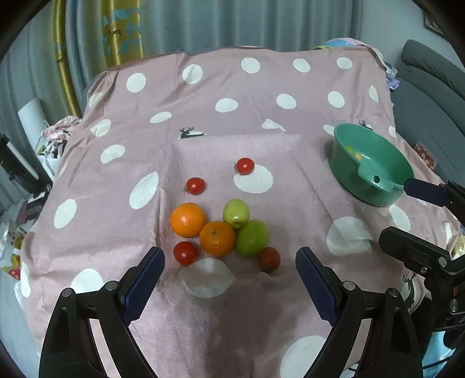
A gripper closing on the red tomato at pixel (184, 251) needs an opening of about 2.9 centimetres.
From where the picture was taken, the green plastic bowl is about 21.1 centimetres away.
